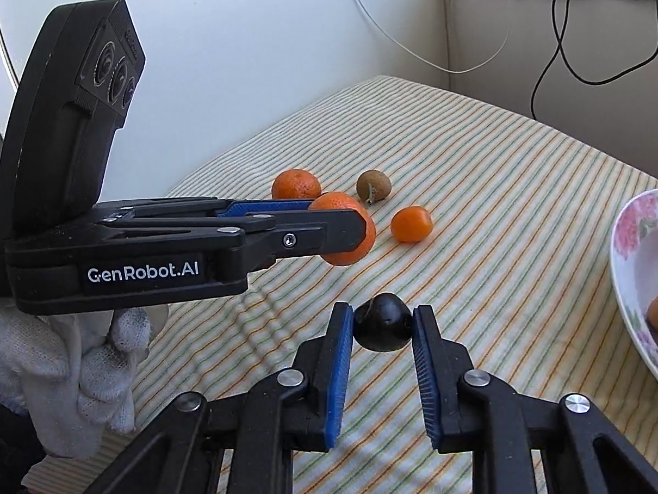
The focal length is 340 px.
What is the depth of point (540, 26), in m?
0.384
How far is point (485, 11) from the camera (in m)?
0.431
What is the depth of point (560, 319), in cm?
16.8
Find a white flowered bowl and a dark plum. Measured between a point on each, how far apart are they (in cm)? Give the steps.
White flowered bowl: pixel (627, 234), depth ≈ 16.7 cm
Dark plum: pixel (383, 328), depth ≈ 11.0 cm
Offset in the image plane ≈ 15.7 cm
Depth offset = 16.7 - 11.0 = 5.7 cm
Straight-line distance = √(offset in the image plane² + depth offset²) = √(15.7² + 5.7²) = 16.7 cm
